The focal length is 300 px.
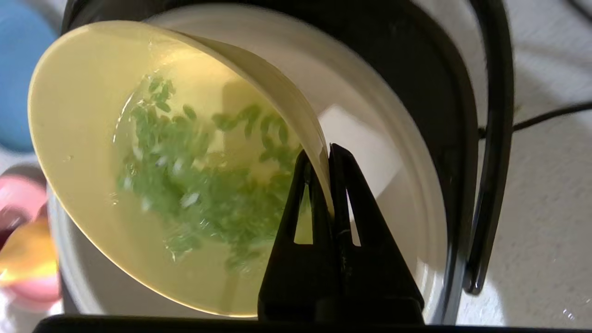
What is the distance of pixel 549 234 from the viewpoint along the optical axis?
0.839 feet

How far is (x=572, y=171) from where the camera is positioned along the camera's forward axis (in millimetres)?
244

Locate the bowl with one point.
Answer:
[93, 116]

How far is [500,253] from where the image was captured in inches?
10.44

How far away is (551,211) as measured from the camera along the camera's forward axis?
25.3cm

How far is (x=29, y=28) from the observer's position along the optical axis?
37.7 cm

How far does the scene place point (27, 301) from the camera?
17.74 inches

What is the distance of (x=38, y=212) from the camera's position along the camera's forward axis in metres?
0.412

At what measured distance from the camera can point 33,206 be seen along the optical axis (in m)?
0.413
